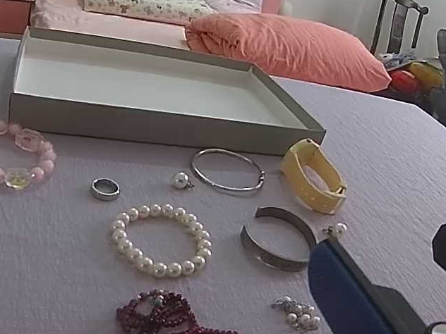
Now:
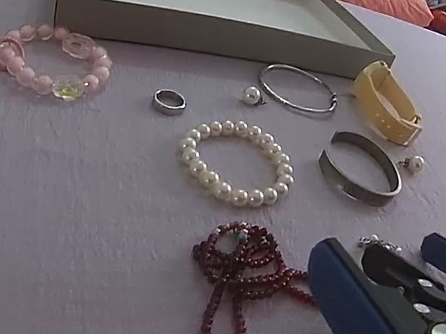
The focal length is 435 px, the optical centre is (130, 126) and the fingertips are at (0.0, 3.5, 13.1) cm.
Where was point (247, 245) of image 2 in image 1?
[163, 308]
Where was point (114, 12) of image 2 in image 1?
[61, 110]
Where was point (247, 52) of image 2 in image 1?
[183, 139]
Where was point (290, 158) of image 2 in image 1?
[210, 235]
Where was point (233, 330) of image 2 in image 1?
out of view
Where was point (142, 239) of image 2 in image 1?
[73, 304]
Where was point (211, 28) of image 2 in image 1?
[149, 121]
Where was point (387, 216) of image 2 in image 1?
[303, 279]
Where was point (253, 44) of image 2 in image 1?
[189, 132]
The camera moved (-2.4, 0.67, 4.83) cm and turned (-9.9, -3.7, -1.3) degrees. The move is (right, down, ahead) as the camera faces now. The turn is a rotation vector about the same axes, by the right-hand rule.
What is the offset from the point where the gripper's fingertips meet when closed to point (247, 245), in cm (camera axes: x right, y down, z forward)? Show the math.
In image 1: (163, 308)
Lens distortion: too large to triangulate
Depth ≈ 19.8 cm
Right of the camera ≈ 5.6 cm
Down from the camera ≈ 5.7 cm
From the fingertips = (right, down, depth) − fingertips = (5.6, 5.7, 19.8) − (0.0, 3.5, 13.1) = (5.6, 2.2, 6.7) cm
Would the fingertips close on that exact spot? no
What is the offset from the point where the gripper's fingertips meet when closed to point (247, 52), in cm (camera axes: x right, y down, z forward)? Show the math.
In image 1: (183, 139)
Lens distortion: too large to triangulate
Depth ≈ 35.3 cm
Right of the camera ≈ 9.8 cm
Down from the camera ≈ -6.2 cm
From the fingertips = (right, down, depth) − fingertips = (9.8, -6.2, 35.3) − (0.0, 3.5, 13.1) = (9.8, -9.7, 22.2) cm
Would the fingertips close on that exact spot? no
